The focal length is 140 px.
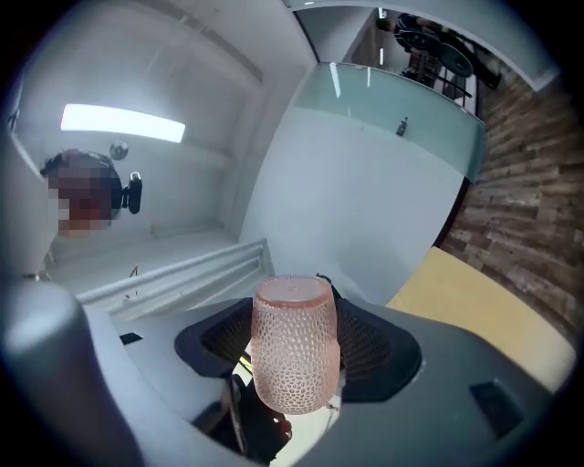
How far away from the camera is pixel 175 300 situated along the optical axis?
1035 mm

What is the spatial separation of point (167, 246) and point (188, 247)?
1.030ft

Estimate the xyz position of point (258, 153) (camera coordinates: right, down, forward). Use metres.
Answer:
(-0.532, -1.244, 1.963)

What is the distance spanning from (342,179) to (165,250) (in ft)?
8.197

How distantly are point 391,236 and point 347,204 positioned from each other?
60.5 cm

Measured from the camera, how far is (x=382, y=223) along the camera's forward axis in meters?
1.331

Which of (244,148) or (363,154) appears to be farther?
(244,148)

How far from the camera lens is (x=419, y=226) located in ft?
3.792

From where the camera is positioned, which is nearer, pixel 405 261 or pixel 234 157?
pixel 405 261

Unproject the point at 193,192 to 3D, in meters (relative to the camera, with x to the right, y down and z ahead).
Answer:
(-1.658, -0.673, 1.990)

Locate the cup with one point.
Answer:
[293, 341]

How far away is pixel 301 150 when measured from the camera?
160.5 cm

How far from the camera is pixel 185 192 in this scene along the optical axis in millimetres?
1864

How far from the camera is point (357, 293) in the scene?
5.104 ft

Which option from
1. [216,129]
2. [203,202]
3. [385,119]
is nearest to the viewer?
[385,119]

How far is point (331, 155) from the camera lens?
1.453m

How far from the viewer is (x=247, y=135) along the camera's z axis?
200.9 centimetres

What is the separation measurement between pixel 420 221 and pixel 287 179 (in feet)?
5.366
